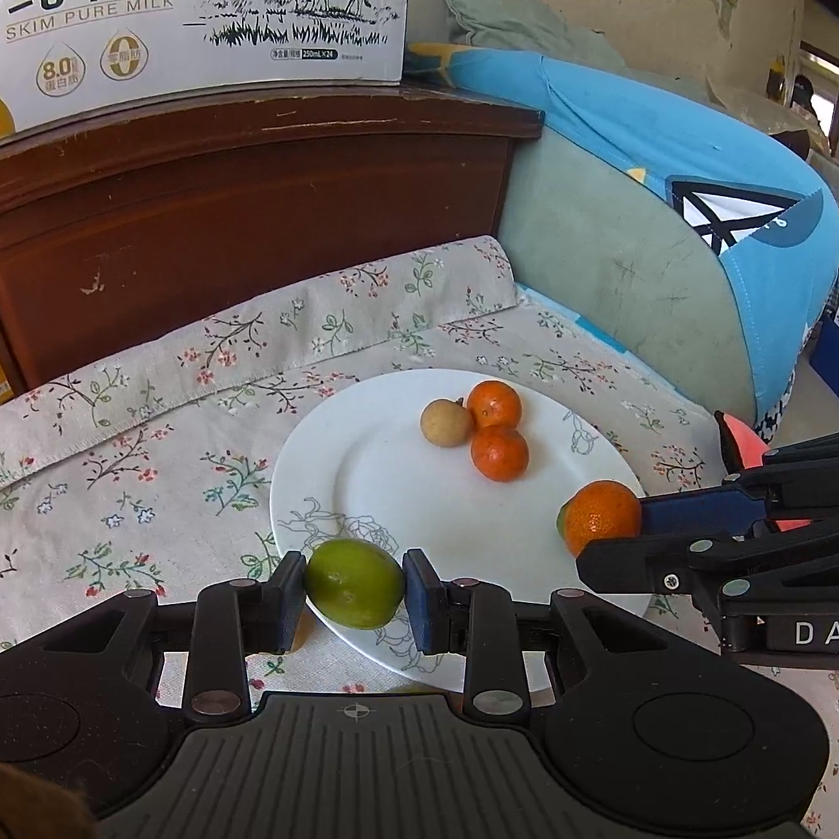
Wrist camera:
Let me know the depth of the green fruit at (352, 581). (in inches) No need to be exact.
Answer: Close to 6 inches.
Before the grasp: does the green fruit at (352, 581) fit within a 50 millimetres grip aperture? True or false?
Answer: true
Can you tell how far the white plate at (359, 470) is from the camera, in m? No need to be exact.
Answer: Maybe 0.26 metres.
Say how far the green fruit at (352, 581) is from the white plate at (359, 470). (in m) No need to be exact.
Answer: My estimate is 0.12 metres.
